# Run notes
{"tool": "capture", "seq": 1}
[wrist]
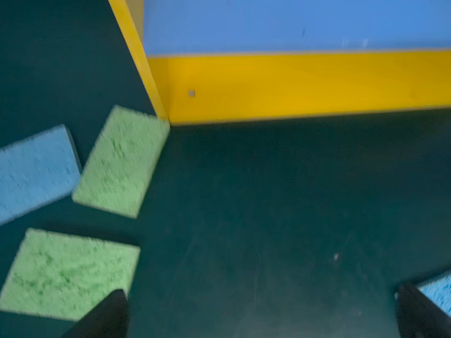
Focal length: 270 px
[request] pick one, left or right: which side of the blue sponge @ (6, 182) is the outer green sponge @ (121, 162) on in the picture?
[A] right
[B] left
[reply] A
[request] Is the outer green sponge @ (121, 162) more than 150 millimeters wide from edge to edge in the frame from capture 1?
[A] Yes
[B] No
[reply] B
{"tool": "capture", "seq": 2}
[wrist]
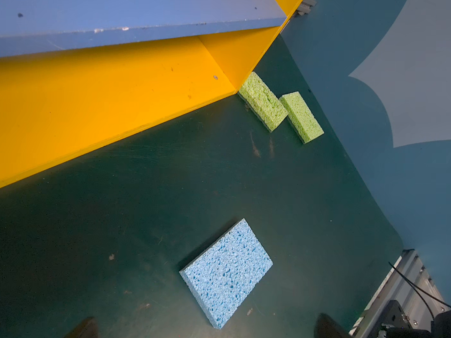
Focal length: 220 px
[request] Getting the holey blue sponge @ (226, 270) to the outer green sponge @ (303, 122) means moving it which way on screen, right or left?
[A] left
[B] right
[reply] B
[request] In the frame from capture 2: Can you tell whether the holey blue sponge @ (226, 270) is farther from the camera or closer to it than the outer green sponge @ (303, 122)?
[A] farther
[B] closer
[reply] B
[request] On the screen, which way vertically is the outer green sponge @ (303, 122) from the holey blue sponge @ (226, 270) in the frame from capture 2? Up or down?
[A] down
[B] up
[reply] B
